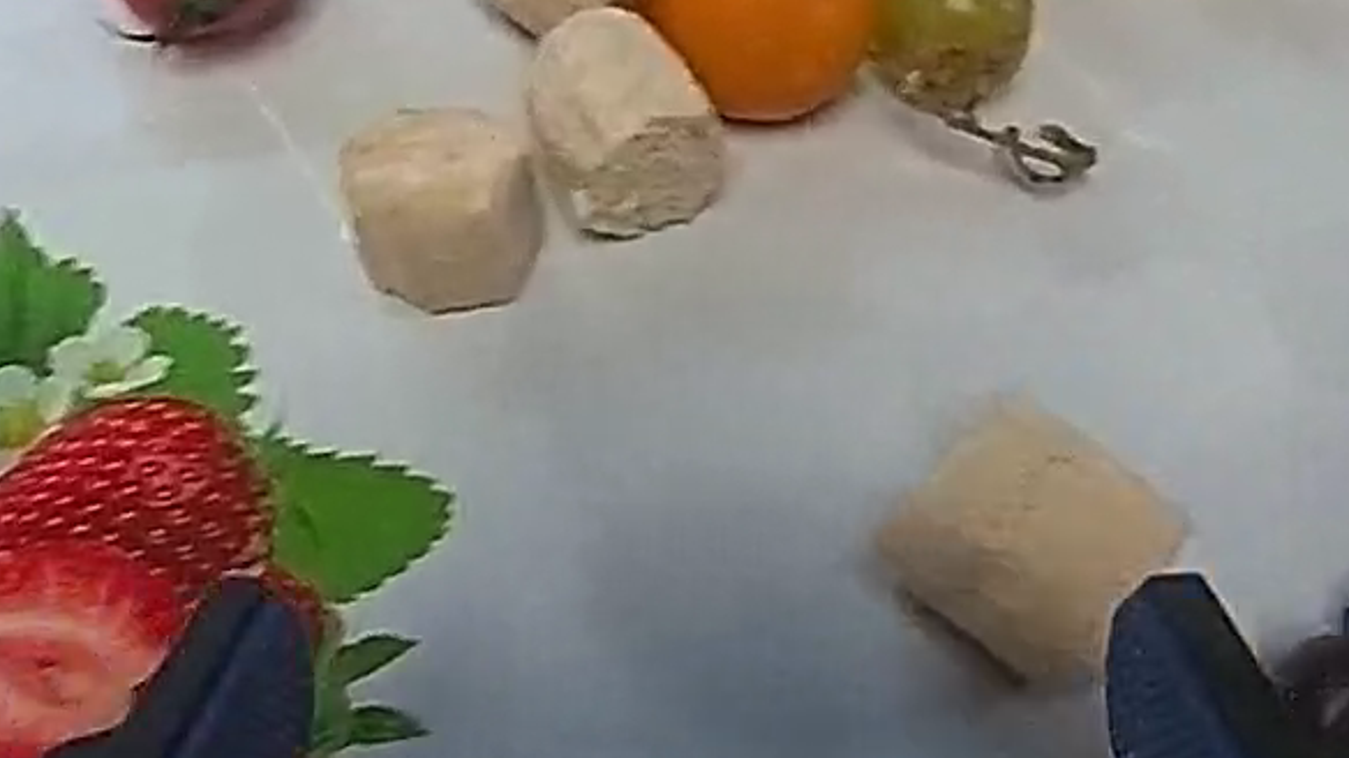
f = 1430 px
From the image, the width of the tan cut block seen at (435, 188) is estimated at 2.5cm.
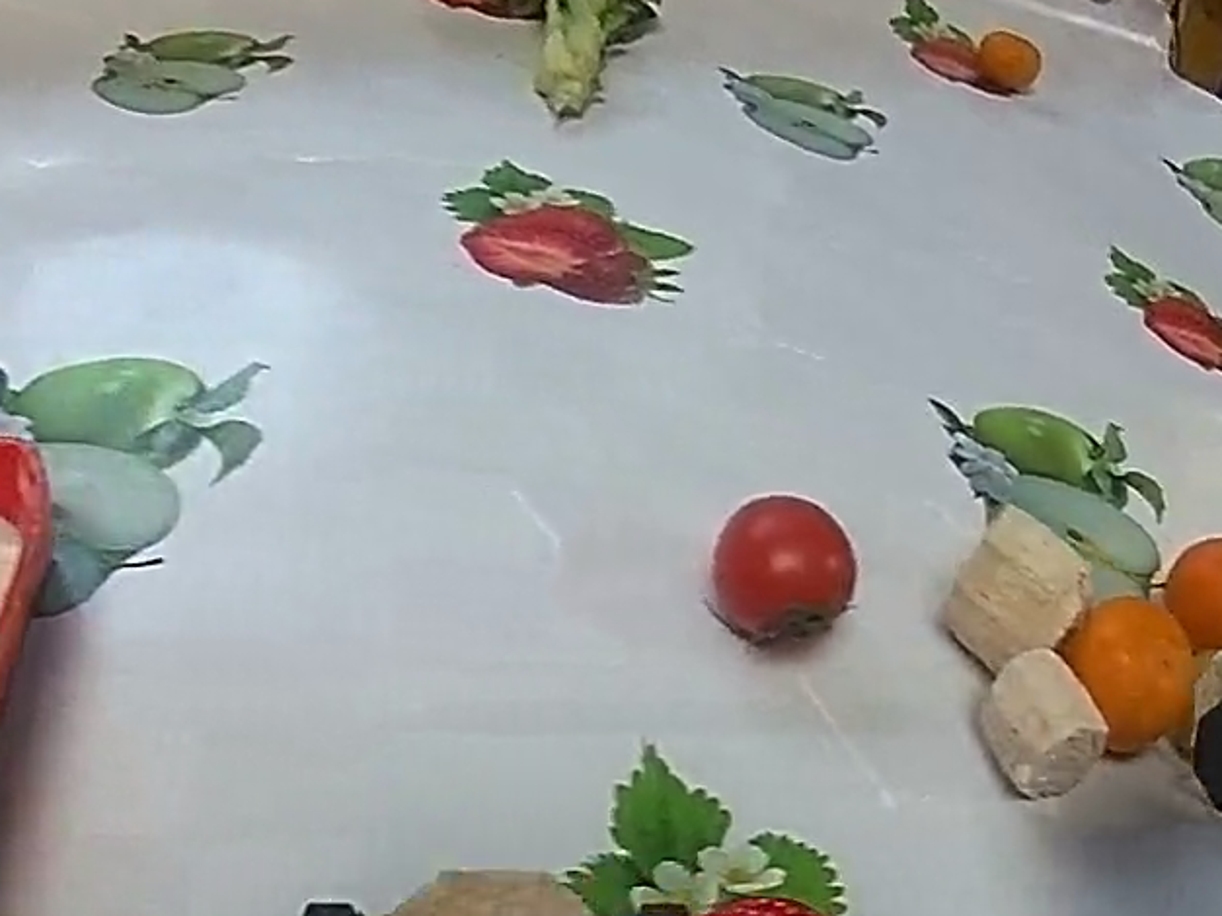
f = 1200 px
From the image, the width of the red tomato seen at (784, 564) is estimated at 3.1cm.
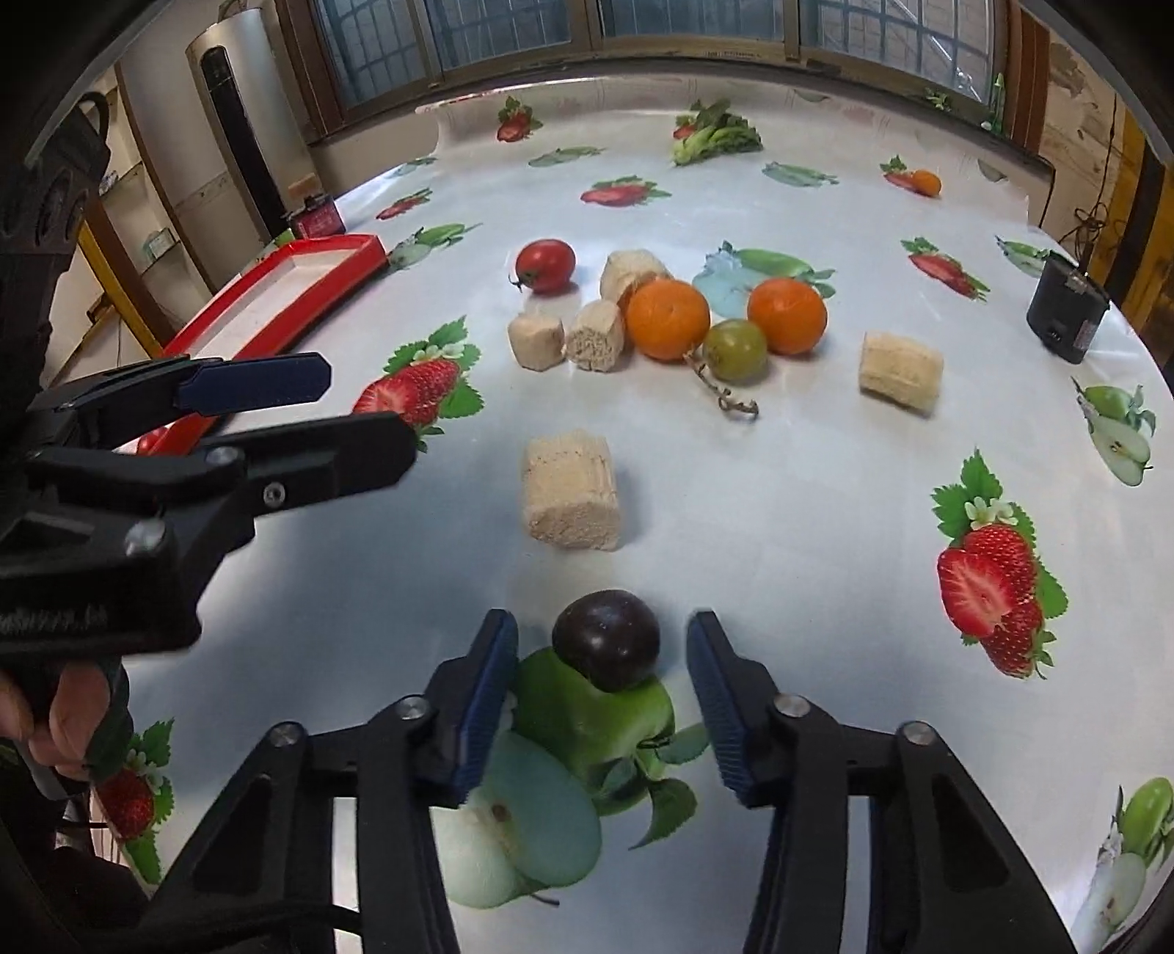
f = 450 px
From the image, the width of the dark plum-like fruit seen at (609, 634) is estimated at 2.8cm.
